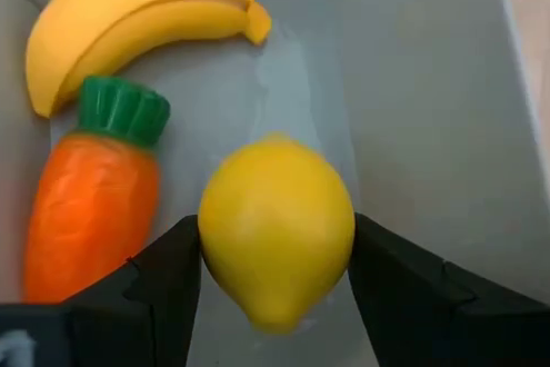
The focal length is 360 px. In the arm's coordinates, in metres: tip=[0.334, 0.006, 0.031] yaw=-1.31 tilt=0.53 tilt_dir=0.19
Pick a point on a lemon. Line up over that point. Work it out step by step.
Lemon: pixel (277, 230)
Where the gripper would land: (273, 230)
Error right in the image ≈ -0.003 m
Error up in the image ≈ 0.000 m
Image right, in the arm's axes = (cos(yaw), sin(yaw)) = (cos(-1.31), sin(-1.31)) = (0.258, -0.966)
Image up, in the arm's axes = (-sin(yaw), cos(yaw)) = (0.966, 0.258)
Move = error right · image right + error up · image up = -0.003 · (0.258, -0.966) + 0.000 · (0.966, 0.258) = (-0.001, 0.003) m
Goal = tip + move = (0.334, 0.006) + (-0.001, 0.003) = (0.333, 0.009) m
Distance to move = √((-0.001)² + 0.003²) = 0.003 m
Lined up to begin with (within 0.02 m)? 0.003 < 0.02, so yes
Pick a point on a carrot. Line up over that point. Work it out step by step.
Carrot: pixel (92, 211)
Where the gripper would land: (273, 230)
Error right in the image ≈ -0.054 m
Error up in the image ≈ 0.005 m
Image right, in the arm's axes = (cos(yaw), sin(yaw)) = (cos(-1.31), sin(-1.31)) = (0.258, -0.966)
Image up, in the arm's axes = (-sin(yaw), cos(yaw)) = (0.966, 0.258)
Move = error right · image right + error up · image up = -0.054 · (0.258, -0.966) + 0.005 · (0.966, 0.258) = (-0.009, 0.053) m
Goal = tip + move = (0.334, 0.006) + (-0.009, 0.053) = (0.325, 0.059) m
Distance to move = √((-0.009)² + 0.053²) = 0.054 m
Lined up to begin with (within 0.02 m)? 0.054 ≥ 0.02, so no
